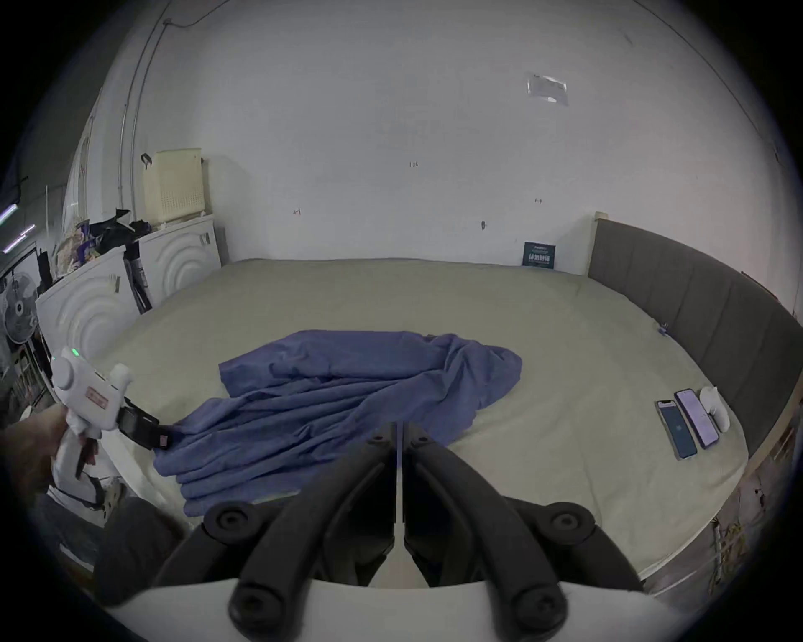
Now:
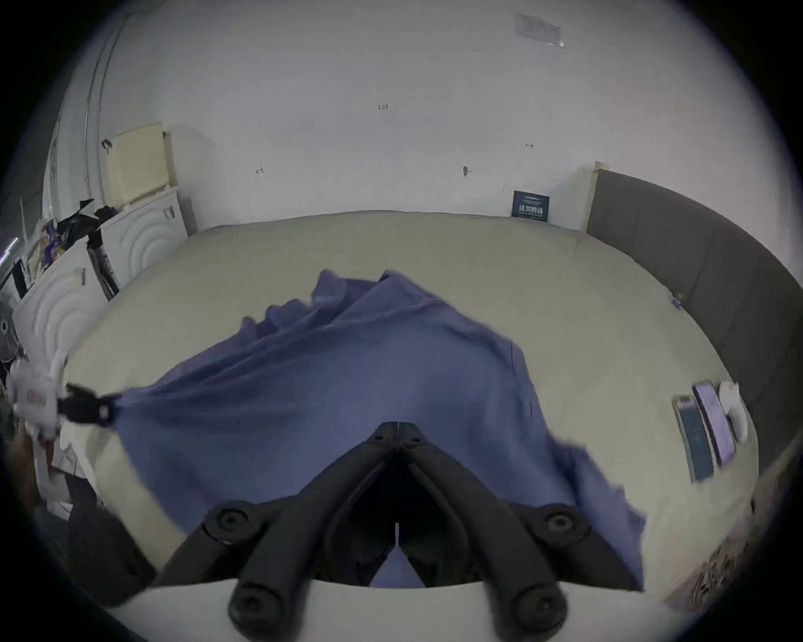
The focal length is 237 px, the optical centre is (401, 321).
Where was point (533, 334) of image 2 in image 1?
[544, 362]
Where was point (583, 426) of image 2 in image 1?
[582, 421]
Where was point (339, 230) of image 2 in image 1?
[376, 275]
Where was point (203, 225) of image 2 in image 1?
[237, 256]
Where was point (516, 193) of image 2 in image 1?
[526, 244]
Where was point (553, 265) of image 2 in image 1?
[558, 309]
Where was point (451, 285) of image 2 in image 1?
[481, 327]
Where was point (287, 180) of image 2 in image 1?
[323, 223]
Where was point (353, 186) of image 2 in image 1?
[384, 234]
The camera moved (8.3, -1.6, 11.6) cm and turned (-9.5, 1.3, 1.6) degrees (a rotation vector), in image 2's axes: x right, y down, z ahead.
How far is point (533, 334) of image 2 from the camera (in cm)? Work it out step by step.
Match in image 1: (544, 362)
Lens distortion: too large to triangulate
Estimated depth ≈ 31.2 cm
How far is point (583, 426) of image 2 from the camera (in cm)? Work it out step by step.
Match in image 1: (582, 421)
Lens distortion: too large to triangulate
Estimated depth ≈ 19.4 cm
